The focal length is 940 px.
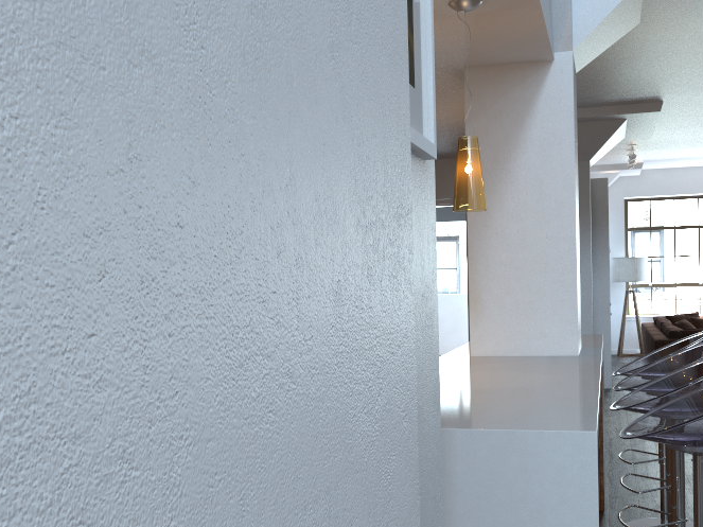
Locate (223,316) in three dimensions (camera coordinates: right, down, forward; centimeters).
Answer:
(-6, 2, 40)

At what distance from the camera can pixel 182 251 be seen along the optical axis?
14.4 inches

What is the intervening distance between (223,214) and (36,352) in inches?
5.9

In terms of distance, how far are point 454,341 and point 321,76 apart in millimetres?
15788

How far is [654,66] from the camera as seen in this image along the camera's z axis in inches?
308

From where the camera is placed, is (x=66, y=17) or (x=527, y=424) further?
(x=527, y=424)

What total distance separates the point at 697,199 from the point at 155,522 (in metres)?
16.3

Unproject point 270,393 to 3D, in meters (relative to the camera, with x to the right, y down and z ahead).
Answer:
(-0.04, 0.06, 0.45)

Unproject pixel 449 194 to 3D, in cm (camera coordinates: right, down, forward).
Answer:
(96, -68, 940)

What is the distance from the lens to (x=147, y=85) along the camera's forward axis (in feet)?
1.12

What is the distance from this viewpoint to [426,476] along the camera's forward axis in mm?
1367

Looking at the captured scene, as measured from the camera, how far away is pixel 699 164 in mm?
14986

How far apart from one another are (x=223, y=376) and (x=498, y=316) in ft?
16.5

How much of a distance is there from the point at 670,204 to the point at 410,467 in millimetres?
15814

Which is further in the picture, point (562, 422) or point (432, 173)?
point (562, 422)

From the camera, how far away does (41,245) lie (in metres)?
0.27

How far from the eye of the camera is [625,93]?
8.95 metres

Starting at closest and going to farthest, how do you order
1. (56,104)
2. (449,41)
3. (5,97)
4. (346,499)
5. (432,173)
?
(5,97) → (56,104) → (346,499) → (432,173) → (449,41)

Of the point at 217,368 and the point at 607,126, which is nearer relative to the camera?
the point at 217,368

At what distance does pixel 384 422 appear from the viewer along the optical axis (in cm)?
68

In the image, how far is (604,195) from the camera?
35.7 ft

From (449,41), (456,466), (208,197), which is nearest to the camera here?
(208,197)

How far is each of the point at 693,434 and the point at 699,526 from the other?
371 millimetres
